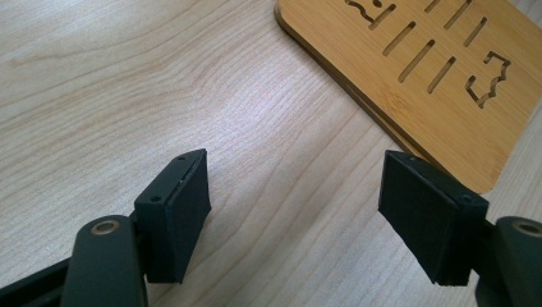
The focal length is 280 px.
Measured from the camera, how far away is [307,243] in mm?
113

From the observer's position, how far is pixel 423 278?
4.70 inches

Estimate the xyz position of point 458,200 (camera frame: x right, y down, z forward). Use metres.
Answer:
(0.044, 0.011, 0.064)

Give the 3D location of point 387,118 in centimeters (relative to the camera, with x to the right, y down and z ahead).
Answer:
(5.6, -1.7, 13.3)

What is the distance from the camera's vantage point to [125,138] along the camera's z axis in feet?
0.361

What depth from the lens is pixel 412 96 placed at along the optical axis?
139 millimetres

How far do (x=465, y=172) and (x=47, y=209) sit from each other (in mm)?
176

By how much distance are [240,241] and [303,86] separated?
0.254 ft

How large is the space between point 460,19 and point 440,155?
94 millimetres

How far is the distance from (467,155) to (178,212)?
0.451ft

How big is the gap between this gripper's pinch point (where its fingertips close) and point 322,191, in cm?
1.7

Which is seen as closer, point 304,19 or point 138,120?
point 138,120

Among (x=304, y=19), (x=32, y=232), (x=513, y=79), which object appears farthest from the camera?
(x=513, y=79)

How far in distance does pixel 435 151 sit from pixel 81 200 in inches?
5.98

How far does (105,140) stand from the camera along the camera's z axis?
0.356 ft

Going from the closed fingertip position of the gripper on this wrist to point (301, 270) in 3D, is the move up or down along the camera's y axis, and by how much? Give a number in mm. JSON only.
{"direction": "down", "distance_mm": 39}

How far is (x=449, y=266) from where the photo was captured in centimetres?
6.7

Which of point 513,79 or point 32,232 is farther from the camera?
point 513,79

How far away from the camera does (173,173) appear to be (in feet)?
0.247

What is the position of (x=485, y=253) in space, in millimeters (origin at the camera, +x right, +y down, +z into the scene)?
(49, 23, 62)

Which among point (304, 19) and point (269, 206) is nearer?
point (269, 206)

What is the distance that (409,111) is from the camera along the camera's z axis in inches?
5.34

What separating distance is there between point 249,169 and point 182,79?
0.165ft

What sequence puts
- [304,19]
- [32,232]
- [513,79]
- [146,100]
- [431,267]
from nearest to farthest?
[431,267]
[32,232]
[146,100]
[304,19]
[513,79]

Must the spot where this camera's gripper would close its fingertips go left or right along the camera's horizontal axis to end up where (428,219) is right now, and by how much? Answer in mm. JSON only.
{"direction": "right", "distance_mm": 32}

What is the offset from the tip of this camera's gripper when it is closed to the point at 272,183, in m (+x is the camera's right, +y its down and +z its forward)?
(-0.009, 0.005, 0.004)

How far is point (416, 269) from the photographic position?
12.0 centimetres
